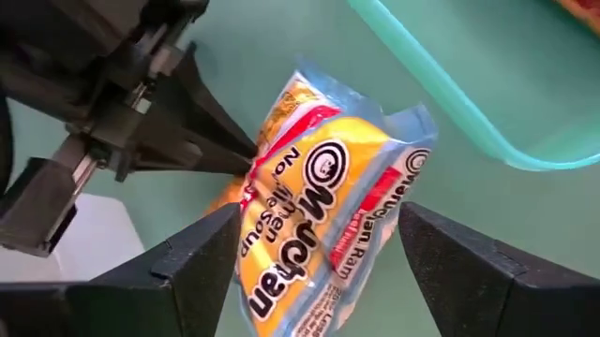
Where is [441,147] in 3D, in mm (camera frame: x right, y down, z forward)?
(80, -11, 170)

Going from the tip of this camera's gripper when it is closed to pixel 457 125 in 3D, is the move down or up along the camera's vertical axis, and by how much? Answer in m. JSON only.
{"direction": "up", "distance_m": 0.041}

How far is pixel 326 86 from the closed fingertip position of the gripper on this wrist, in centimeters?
10.4

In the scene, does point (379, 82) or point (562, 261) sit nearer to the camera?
point (562, 261)

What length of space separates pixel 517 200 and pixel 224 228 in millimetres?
149

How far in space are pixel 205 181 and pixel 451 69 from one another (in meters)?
0.177

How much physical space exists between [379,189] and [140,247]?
20.2cm

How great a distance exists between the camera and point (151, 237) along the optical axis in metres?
0.242

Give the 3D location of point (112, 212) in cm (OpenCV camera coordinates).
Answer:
(-14.9, 3.6, 24.3)

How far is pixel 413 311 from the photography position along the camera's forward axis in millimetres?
167

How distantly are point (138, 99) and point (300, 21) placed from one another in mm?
117

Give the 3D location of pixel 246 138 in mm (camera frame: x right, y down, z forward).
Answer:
(-36, -20, 213)

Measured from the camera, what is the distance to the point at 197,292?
0.229 ft

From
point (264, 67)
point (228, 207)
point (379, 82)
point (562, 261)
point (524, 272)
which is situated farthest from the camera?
point (264, 67)

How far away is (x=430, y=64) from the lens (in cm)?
17.7

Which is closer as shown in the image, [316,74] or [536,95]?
[536,95]

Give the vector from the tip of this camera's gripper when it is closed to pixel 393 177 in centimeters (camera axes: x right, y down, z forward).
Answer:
(2.9, -1.4, 1.9)

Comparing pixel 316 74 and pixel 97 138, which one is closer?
pixel 97 138

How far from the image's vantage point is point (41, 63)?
14.3 cm

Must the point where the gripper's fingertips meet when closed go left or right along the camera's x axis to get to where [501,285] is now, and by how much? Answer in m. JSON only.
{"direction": "right", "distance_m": 0.032}

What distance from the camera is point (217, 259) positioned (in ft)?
0.266

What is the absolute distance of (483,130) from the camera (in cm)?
16.3

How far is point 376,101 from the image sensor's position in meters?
0.185

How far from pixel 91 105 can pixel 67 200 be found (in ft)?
0.164

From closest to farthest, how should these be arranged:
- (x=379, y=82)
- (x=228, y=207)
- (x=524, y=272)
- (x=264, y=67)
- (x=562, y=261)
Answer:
(x=524, y=272) → (x=228, y=207) → (x=562, y=261) → (x=379, y=82) → (x=264, y=67)

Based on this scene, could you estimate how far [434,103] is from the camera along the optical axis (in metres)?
0.173

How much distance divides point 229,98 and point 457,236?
187 millimetres
